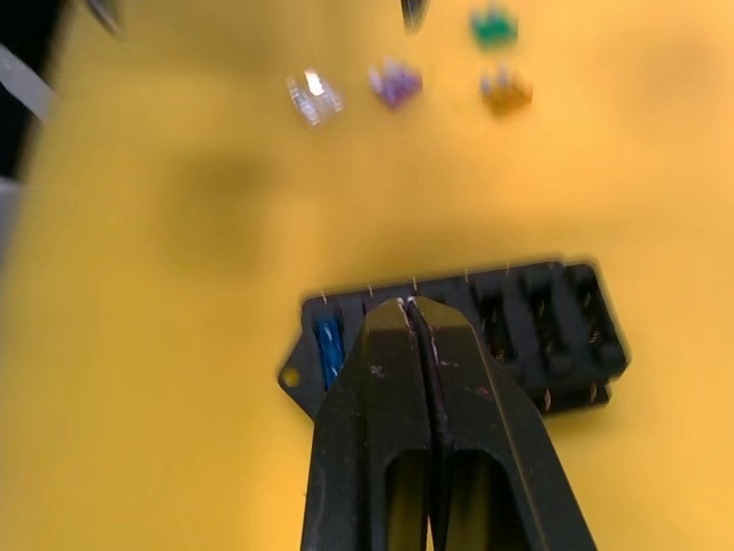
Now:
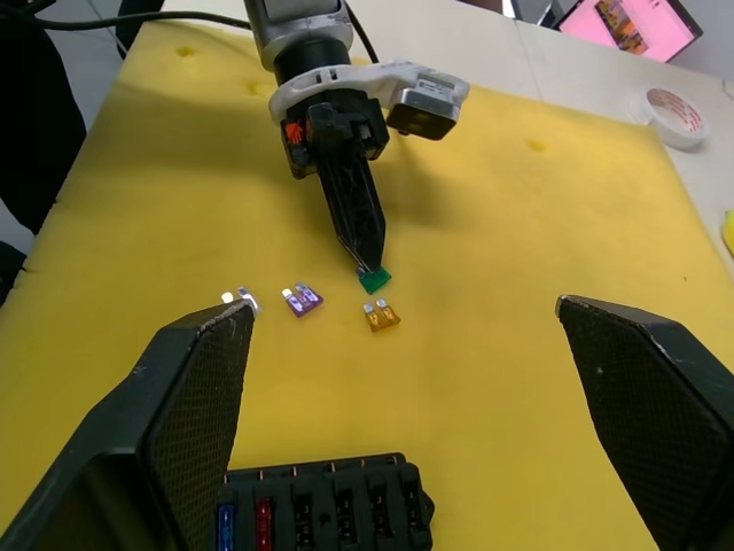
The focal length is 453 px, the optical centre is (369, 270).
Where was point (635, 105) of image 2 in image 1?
out of view
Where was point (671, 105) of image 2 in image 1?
out of view
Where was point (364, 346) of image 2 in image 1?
[485, 134]
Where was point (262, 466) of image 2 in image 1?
[371, 283]
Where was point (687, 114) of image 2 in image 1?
out of view
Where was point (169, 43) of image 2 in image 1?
out of view
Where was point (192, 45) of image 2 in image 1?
out of view
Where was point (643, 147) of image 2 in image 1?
out of view
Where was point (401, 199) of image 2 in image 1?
out of view
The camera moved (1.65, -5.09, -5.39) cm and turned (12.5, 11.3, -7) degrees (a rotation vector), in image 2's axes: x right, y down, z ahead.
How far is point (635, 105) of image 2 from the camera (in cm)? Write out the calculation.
In image 1: out of view, so can't triangulate
Depth ~ 51.2 cm
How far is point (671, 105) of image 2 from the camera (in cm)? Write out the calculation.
In image 1: out of view, so can't triangulate
Depth ~ 52.9 cm
